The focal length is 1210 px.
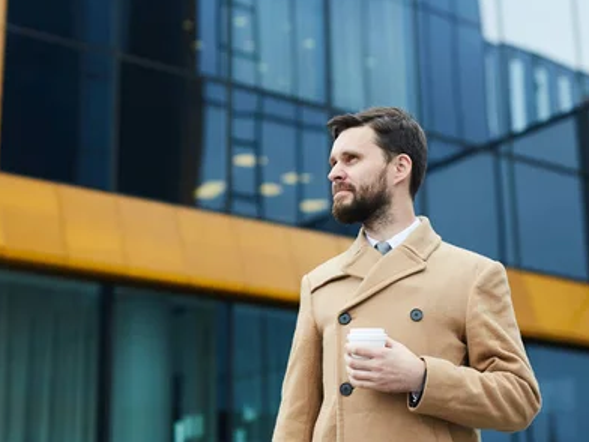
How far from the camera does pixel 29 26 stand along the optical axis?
42.1 feet

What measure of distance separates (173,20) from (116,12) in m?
0.78

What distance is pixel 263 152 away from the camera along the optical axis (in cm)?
1455

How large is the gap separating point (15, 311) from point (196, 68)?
3698 millimetres

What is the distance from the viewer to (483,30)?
1813cm

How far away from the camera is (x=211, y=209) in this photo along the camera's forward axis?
13.7 metres

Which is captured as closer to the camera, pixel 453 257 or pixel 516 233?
pixel 453 257

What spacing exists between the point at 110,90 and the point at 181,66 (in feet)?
3.49

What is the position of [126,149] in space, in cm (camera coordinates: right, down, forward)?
(-184, -78, 1327)

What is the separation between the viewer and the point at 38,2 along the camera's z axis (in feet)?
42.6

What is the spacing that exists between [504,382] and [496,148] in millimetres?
14710

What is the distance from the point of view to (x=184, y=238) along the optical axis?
13.2 metres

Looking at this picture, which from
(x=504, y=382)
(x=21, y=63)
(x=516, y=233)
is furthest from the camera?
(x=516, y=233)

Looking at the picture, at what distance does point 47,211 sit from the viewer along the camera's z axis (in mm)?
12123

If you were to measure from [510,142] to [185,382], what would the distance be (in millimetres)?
6934

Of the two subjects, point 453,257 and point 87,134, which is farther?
point 87,134

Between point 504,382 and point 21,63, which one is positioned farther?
point 21,63

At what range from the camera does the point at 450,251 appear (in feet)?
11.7

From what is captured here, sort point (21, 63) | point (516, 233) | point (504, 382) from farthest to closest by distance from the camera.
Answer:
point (516, 233) > point (21, 63) > point (504, 382)

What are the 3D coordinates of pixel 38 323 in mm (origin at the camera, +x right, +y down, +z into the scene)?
(-2643, 1063, 12483)

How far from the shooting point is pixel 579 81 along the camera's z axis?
19.2 metres

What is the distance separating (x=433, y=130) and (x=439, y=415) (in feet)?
45.3

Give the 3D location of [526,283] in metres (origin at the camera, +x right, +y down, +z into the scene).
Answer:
(3.21, 0.86, 16.97)
